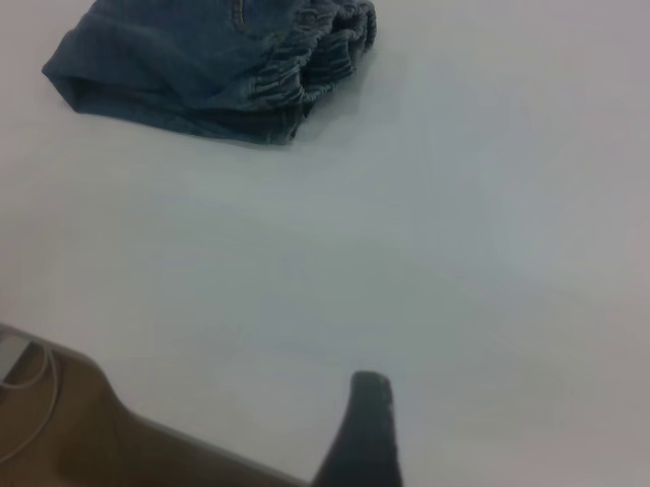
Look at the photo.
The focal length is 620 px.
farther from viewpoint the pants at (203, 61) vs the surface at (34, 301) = pants at (203, 61)
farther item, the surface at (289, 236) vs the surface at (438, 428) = surface at (289, 236)
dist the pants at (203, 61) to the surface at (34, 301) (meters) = 0.246
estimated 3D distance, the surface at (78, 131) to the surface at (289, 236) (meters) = 0.233
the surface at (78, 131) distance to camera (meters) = 0.572
